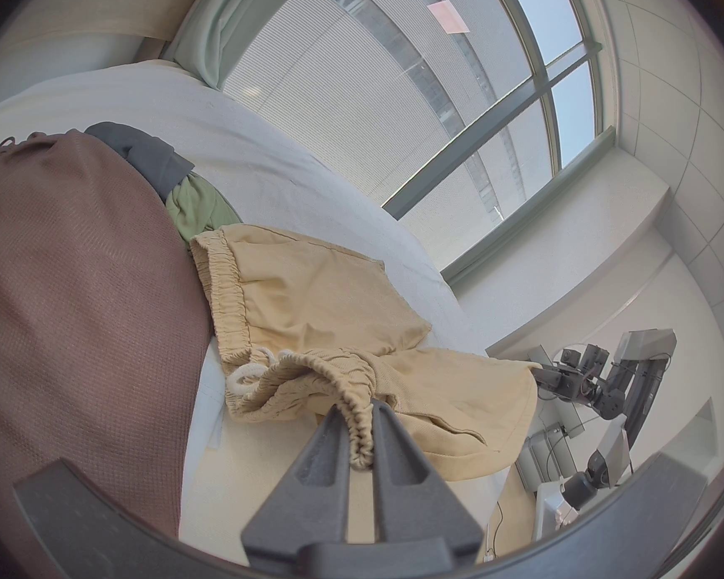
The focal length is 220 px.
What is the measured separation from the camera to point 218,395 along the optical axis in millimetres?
134

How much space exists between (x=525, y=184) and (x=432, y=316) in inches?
76.73

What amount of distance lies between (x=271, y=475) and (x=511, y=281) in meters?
2.250

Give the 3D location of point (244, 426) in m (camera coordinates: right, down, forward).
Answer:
(-0.094, 0.111, 0.142)

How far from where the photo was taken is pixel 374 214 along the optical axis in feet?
3.321

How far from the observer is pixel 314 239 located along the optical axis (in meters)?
0.375

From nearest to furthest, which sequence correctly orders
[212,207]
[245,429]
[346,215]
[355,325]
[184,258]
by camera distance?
[245,429] < [184,258] < [212,207] < [355,325] < [346,215]

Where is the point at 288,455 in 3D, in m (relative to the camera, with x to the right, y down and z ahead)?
(-0.062, 0.142, 0.150)

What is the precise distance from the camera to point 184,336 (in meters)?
0.129

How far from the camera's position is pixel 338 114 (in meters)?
0.942

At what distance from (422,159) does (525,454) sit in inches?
113.28

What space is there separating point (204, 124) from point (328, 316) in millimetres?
513

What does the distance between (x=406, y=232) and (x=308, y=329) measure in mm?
1375

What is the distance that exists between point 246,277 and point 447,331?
2.224 feet

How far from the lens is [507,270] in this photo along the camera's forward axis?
184.1cm

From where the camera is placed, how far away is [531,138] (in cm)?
125.3

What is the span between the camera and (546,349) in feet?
6.271

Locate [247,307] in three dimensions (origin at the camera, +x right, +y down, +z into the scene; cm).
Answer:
(-10.0, 1.6, 17.4)

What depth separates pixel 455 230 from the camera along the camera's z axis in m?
1.845

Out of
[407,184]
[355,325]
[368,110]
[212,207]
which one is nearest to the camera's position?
[212,207]

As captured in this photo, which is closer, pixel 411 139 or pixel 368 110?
pixel 368 110

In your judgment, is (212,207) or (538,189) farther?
(538,189)

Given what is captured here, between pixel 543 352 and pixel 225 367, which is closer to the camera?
pixel 225 367
